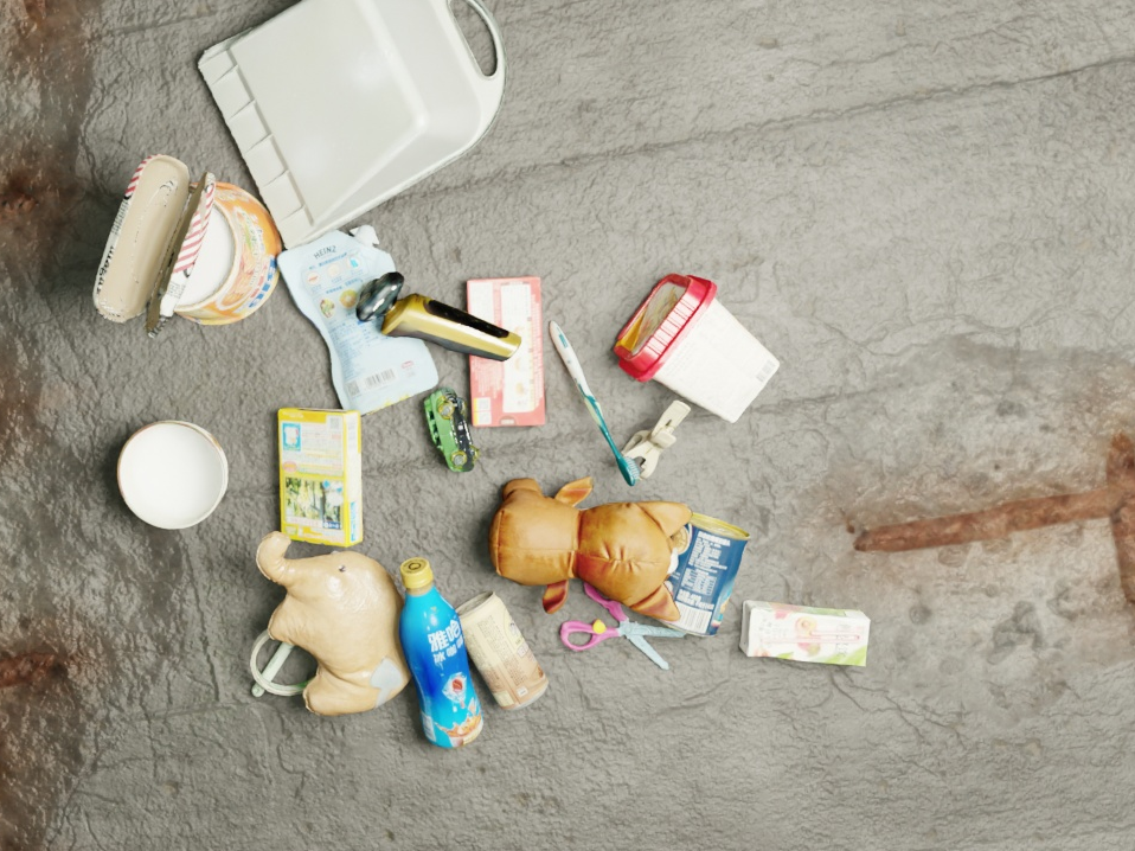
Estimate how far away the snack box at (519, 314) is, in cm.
112.3
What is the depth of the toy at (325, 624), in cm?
112.4
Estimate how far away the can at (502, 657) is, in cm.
114.3
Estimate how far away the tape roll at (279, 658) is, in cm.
117.1
